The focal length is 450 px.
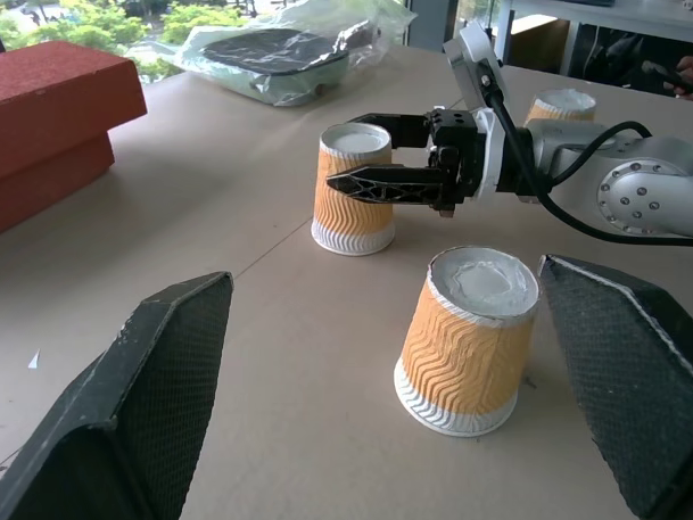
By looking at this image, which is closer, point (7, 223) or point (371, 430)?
point (371, 430)

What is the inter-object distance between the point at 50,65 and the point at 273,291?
28.5cm

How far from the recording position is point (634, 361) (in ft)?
0.228

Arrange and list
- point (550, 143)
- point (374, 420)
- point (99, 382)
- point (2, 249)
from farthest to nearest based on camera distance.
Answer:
point (2, 249)
point (550, 143)
point (374, 420)
point (99, 382)

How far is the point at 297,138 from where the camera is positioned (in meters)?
0.507

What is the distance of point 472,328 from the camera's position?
202mm

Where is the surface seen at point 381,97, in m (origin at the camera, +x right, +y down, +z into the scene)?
(0.047, -0.217, 0.599)

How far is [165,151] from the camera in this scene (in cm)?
47.6

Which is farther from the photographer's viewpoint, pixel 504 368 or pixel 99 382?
pixel 504 368

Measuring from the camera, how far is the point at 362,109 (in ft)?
1.862

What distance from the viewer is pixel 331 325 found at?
0.296 meters

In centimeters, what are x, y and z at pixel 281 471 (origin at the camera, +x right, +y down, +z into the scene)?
(-3.2, 10.6, 22.3)

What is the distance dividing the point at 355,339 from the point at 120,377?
0.233m

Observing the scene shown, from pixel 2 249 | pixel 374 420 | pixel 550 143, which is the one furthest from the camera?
pixel 2 249

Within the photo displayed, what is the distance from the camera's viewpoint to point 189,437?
75 millimetres

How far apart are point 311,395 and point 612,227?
241mm

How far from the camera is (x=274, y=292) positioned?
0.318 metres

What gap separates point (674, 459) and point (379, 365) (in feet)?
0.709

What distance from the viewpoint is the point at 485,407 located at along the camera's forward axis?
232 millimetres

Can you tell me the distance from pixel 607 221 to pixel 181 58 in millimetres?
564

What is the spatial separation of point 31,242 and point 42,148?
0.247 ft

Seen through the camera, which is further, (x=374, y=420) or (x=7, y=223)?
(x=7, y=223)

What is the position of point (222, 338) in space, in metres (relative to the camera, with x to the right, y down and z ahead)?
(-0.026, 0.017, 0.095)
